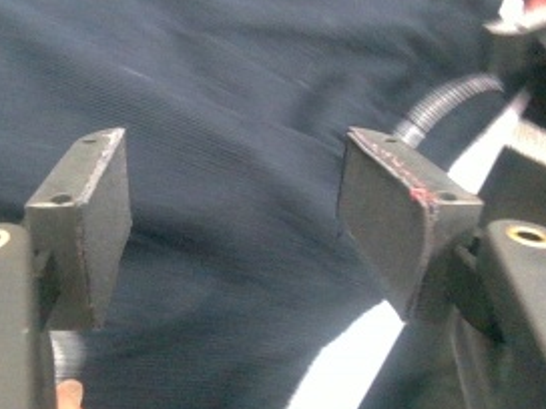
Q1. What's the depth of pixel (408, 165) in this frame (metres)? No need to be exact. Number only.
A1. 0.10

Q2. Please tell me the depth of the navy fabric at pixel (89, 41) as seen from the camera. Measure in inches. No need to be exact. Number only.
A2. 8

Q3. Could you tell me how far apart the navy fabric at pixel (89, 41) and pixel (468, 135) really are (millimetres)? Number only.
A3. 204

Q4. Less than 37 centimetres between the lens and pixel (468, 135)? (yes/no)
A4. Yes

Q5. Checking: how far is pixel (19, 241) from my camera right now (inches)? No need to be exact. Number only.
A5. 3

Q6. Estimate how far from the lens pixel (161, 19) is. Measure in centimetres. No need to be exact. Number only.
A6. 24

